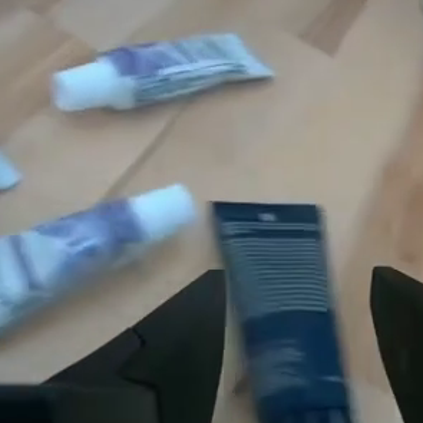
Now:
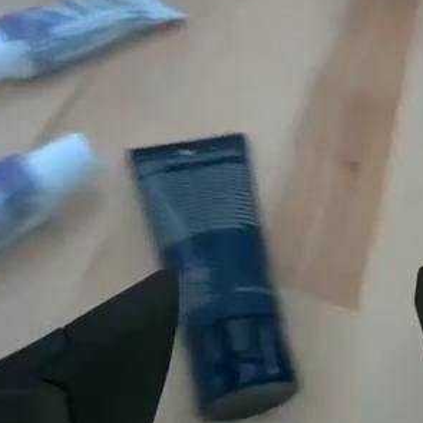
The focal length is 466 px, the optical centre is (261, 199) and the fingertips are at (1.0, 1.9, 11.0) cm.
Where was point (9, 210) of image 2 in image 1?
[109, 253]
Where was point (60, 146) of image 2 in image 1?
[163, 197]
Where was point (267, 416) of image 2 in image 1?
out of view
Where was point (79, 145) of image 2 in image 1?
[182, 199]
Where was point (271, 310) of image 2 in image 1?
[344, 402]
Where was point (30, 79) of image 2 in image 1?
[125, 110]
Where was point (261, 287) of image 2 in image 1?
[336, 376]
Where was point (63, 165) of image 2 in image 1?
[165, 217]
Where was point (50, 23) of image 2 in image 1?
[160, 65]
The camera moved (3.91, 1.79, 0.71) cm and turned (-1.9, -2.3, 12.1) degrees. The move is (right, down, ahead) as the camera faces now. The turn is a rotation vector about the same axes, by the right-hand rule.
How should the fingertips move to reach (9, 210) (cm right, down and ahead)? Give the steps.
In image 1: (109, 253)
Lens distortion: small
With the camera's turn undone = (109, 253) rotated by (1.9, 2.3, -12.1) degrees = (143, 265)
Shift in x = 143 - 9 = 134 px
Pixels from centre = 143 - 261 = -118 px
Depth = (focal length * move right - pixels from centre * move ahead) / shift = (466 * 3.91 - (-118) * 0.71) / 134 = (1822.06 - (-83.78)) / 134 = 1905.84 / 134 = 14.2 cm
Right of the camera = (x - centre x) * depth / focal length = (9 - 261) * 14.2 / 466 = -7.7 cm
Down from the camera = (y - centre y) * depth / focal length = (210 - 199) * 14.2 / 466 = 0.3 cm
From the fingertips = (right, down, depth) - fingertips = (-7.7, 0.3, 14.2) - (1.0, 1.9, 11.0) = (-8.7, -1.6, 3.2) cm
Would the fingertips close on that exact spot? no
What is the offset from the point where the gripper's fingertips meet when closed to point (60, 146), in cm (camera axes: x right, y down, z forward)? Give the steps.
In image 1: (163, 197)
Lens distortion: small
With the camera's turn undone = (163, 197) rotated by (1.9, 2.3, -12.1) degrees = (182, 200)
Shift in x = 182 - 60 = 122 px
Pixels from centre = 182 - 261 = -79 px
Depth = (focal length * move right - pixels from centre * move ahead) / shift = (466 * 3.91 - (-79) * 0.71) / 122 = (1822.06 - (-56.09)) / 122 = 1878.15 / 122 = 15.4 cm
Right of the camera = (x - centre x) * depth / focal length = (60 - 261) * 15.4 / 466 = -6.6 cm
Down from the camera = (y - centre y) * depth / focal length = (146 - 199) * 15.4 / 466 = -1.8 cm
From the fingertips = (right, down, depth) - fingertips = (-6.6, -1.8, 15.4) - (1.0, 1.9, 11.0) = (-7.6, -3.7, 4.4) cm
Would the fingertips close on that exact spot? no
